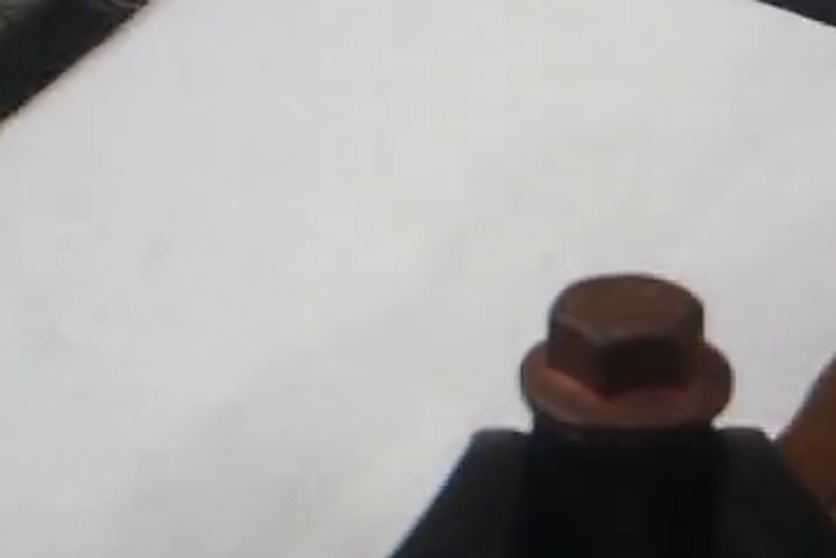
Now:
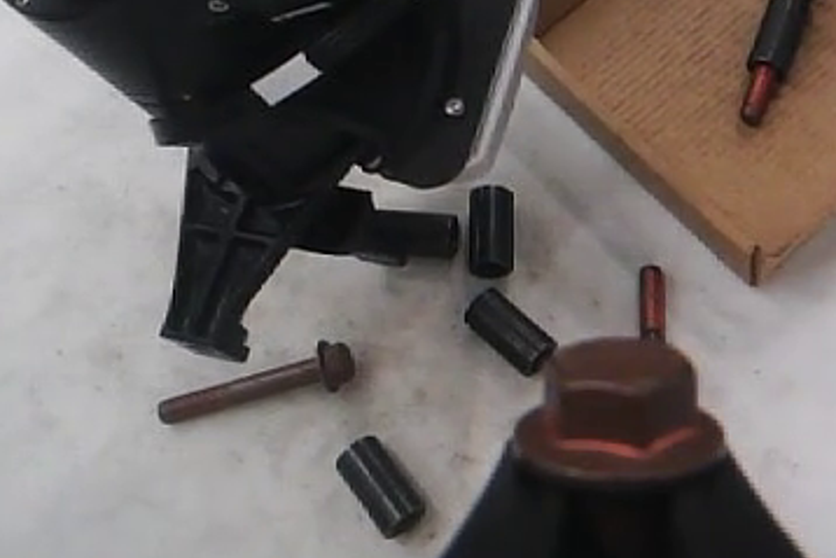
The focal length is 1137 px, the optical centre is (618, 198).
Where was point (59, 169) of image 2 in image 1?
out of view
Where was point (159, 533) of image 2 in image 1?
out of view
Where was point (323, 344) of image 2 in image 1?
out of view
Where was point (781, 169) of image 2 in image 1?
out of view
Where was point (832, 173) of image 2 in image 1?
out of view
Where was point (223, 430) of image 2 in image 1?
out of view
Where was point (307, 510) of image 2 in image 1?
out of view
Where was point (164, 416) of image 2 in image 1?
out of view
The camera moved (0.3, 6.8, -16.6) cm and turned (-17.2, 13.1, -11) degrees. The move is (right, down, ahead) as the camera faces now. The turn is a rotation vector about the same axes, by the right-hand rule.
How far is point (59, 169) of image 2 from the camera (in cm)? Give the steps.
Match in image 1: out of view, so can't triangulate
Depth by eye ≈ 49.2 cm
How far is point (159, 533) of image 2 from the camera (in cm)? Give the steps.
Match in image 1: out of view, so can't triangulate
Depth by eye ≈ 42.6 cm
